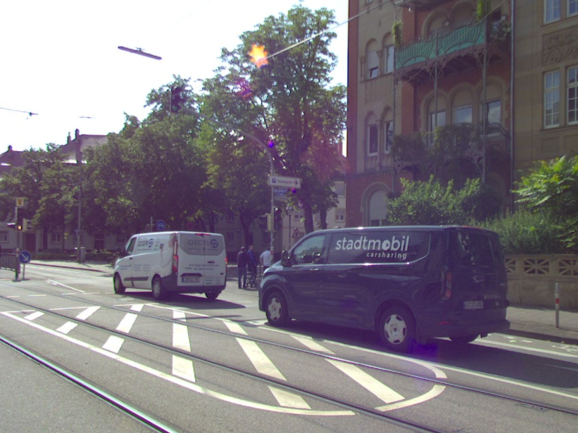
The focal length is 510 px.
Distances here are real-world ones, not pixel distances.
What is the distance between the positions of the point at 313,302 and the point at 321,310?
205mm

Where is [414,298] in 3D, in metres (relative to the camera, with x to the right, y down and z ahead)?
(1.85, 1.18, 7.32)

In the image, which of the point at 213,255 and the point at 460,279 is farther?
the point at 213,255

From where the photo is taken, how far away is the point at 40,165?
234ft

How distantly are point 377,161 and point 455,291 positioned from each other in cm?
1904

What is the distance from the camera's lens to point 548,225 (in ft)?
44.8

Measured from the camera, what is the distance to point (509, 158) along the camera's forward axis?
66.3 feet

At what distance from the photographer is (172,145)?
36371mm

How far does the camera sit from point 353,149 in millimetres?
26548

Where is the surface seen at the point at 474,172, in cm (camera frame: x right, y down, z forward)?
(730, -168, 1955)

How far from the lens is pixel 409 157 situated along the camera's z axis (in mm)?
21654

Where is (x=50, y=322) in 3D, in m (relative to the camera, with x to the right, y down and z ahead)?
(-4.89, 2.12, 10.59)

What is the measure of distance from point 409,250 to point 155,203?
2977cm

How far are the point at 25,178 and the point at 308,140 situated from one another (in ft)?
182

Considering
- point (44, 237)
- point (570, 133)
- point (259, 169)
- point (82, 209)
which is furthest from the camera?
point (44, 237)

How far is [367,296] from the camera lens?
8052mm

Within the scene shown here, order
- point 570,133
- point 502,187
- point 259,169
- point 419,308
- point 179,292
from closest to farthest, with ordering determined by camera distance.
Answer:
point 419,308 < point 179,292 < point 570,133 < point 502,187 < point 259,169

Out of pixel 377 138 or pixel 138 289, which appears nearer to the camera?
pixel 138 289

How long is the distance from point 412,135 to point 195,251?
13633 mm

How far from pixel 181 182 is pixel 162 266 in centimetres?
2118

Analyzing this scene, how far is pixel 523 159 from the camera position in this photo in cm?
1985

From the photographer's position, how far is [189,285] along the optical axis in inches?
555

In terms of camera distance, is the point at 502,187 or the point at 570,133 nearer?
the point at 570,133
